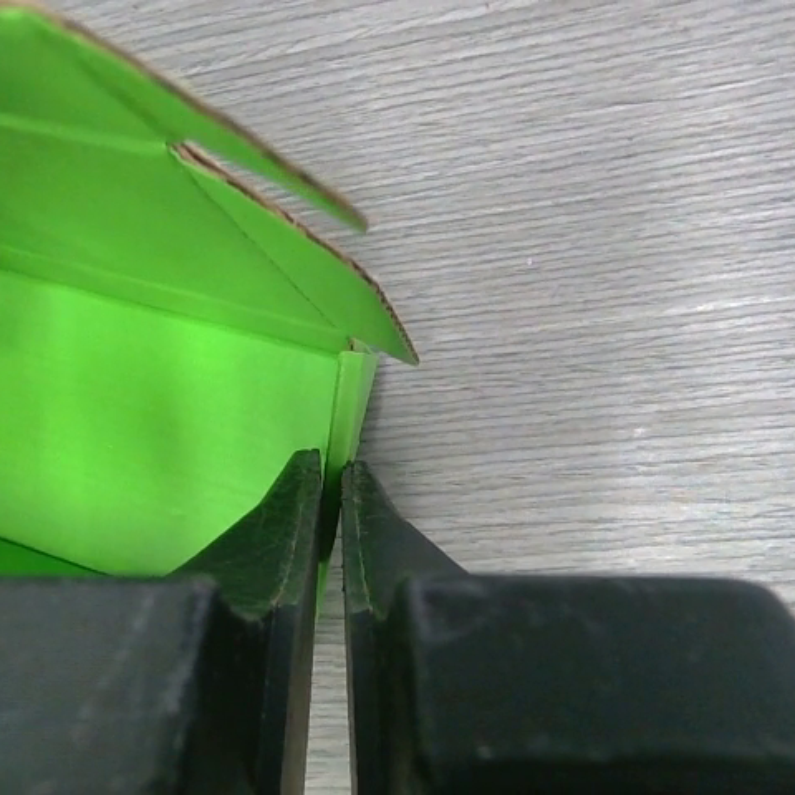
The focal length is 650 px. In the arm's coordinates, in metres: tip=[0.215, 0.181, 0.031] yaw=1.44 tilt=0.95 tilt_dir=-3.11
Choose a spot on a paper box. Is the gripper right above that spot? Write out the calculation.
Paper box: pixel (176, 338)
Where the gripper would land: (329, 475)
Gap right in the image ≈ -0.042 m
Gap up in the image ≈ 0.033 m
Image right, in the arm's axes = (cos(yaw), sin(yaw)) = (cos(1.44), sin(1.44)) = (0.130, 0.991)
Image up, in the arm's axes = (-sin(yaw), cos(yaw)) = (-0.991, 0.130)
Move = gap right × image right + gap up × image up = -0.042 × (0.130, 0.991) + 0.033 × (-0.991, 0.130) = (-0.038, -0.037) m
New position = tip + move = (0.215, 0.181) + (-0.038, -0.037) = (0.177, 0.144) m
Distance to move = √((-0.038)² + (-0.037)²) = 0.053 m
Lined up (within 0.02 m)? 0.053 ≥ 0.02, so no
